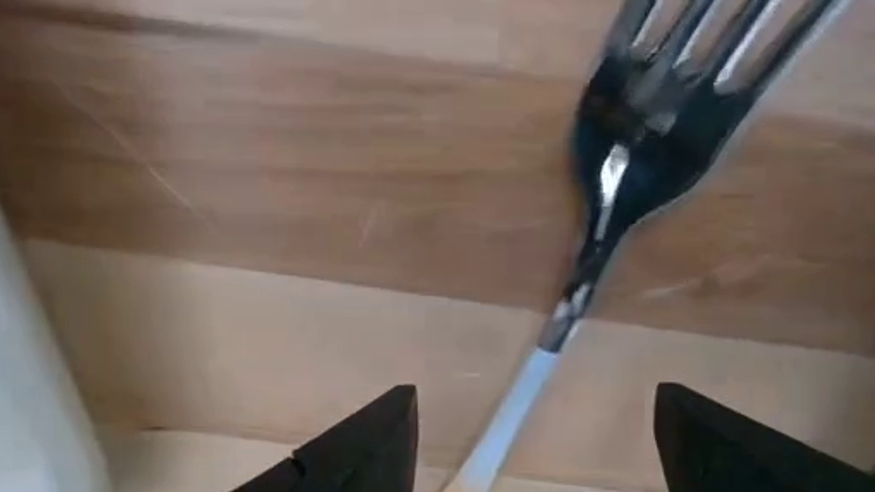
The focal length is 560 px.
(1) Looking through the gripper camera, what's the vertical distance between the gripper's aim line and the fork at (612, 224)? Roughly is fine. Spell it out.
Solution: up: thirty-five millimetres
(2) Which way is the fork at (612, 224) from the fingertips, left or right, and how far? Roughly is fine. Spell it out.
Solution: right: eleven millimetres
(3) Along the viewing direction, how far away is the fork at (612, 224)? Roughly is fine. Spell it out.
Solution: one hundred millimetres
